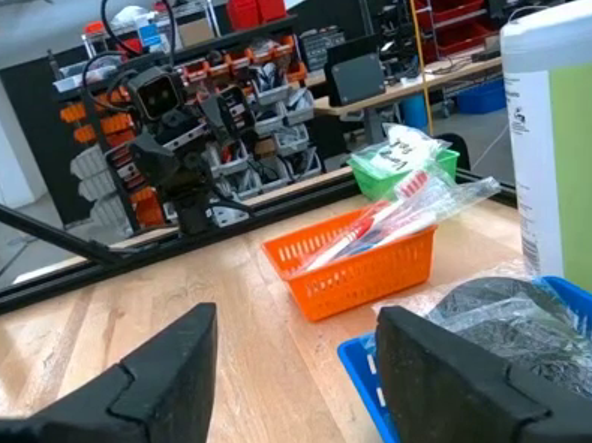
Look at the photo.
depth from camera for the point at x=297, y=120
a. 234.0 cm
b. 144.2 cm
a
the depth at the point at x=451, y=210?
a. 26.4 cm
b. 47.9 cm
b
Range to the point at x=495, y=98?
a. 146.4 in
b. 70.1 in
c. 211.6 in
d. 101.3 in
a
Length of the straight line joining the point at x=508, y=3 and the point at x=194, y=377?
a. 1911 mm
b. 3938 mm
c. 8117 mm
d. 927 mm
b
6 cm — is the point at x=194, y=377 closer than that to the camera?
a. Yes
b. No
b
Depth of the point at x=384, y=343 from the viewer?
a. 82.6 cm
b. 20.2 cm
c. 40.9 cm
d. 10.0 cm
d
